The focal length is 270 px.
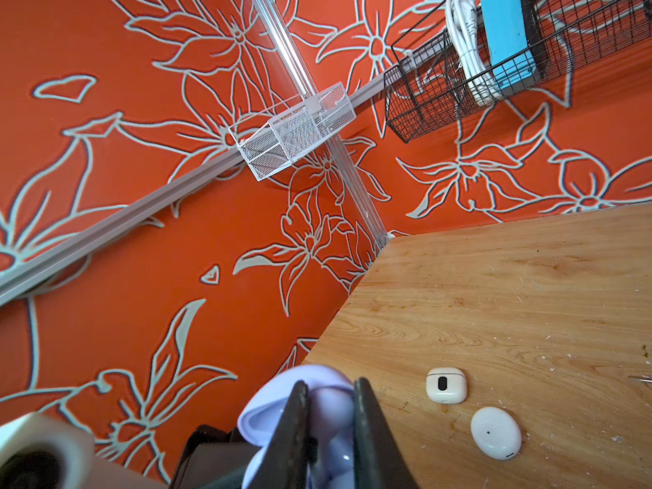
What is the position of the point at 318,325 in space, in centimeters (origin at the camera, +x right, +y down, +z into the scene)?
(-2.0, 20.0, 73.1)

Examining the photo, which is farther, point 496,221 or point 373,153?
point 373,153

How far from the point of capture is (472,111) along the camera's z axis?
17.52 inches

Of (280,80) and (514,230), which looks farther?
(280,80)

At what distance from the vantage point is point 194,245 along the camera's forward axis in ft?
1.80

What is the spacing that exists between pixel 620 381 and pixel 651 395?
2.3 centimetres

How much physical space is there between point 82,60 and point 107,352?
45.8cm

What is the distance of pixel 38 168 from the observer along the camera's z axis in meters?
0.42

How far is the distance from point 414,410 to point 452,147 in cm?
52.1

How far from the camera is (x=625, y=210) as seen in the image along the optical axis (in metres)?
0.47

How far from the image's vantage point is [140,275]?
0.49 metres

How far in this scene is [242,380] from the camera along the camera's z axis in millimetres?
591

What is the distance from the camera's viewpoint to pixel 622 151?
0.46 meters

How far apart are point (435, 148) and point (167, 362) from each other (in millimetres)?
706

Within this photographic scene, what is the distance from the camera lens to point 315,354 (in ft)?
2.01

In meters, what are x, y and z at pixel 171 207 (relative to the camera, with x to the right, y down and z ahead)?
(-0.294, -0.067, 0.529)

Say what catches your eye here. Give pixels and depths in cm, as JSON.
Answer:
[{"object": "white oval case", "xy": [495, 432], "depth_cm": 30.4}]

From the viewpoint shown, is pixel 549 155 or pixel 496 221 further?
pixel 496 221
